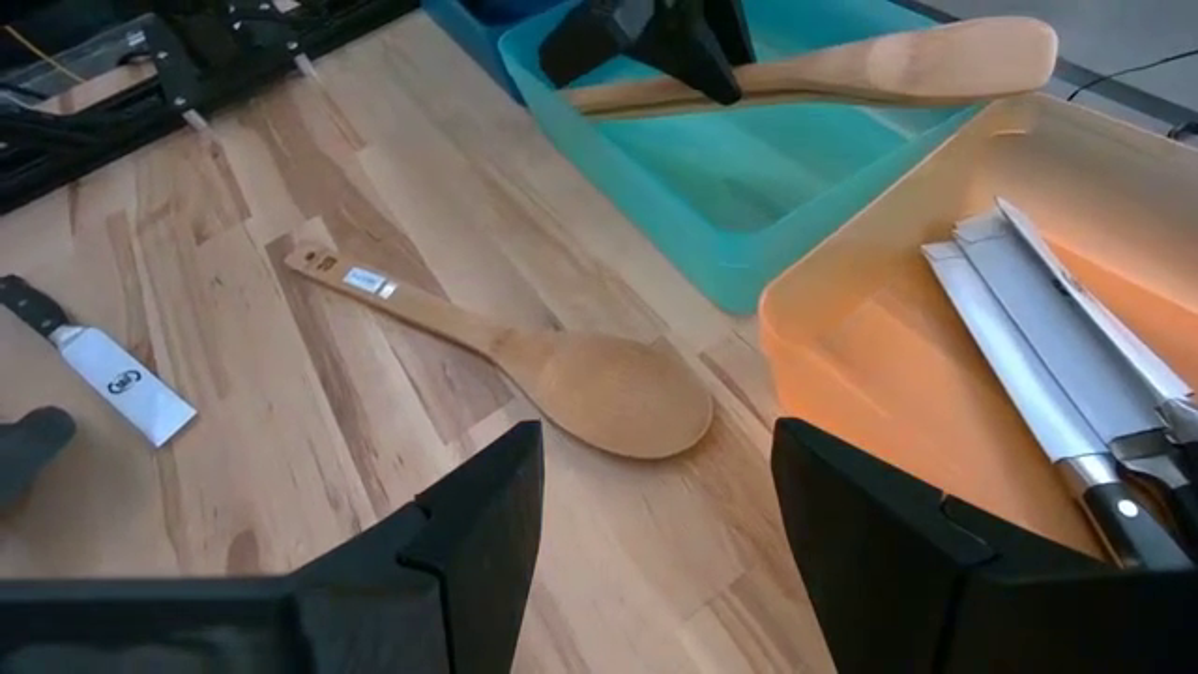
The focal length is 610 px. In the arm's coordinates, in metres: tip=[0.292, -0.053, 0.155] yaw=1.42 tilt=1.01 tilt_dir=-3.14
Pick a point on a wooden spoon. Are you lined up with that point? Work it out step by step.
Wooden spoon: at (618, 392)
Where the gripper would land if lowered straight down: (736, 625)
Error right in the image ≈ -0.045 m
Error up in the image ≈ 0.108 m
Image right, in the arm's axes = (cos(yaw), sin(yaw)) = (cos(1.42), sin(1.42)) = (0.150, 0.989)
Image up, in the arm's axes = (-sin(yaw), cos(yaw)) = (-0.989, 0.150)
Move = error right × image right + error up × image up = -0.045 × (0.150, 0.989) + 0.108 × (-0.989, 0.150) = (-0.114, -0.028) m
New position = tip + move = (0.292, -0.053) + (-0.114, -0.028) = (0.178, -0.081) m
Distance to move = √((-0.114)² + (-0.028)²) = 0.117 m
Lined up (within 0.02 m)? 0.117 ≥ 0.02, so no
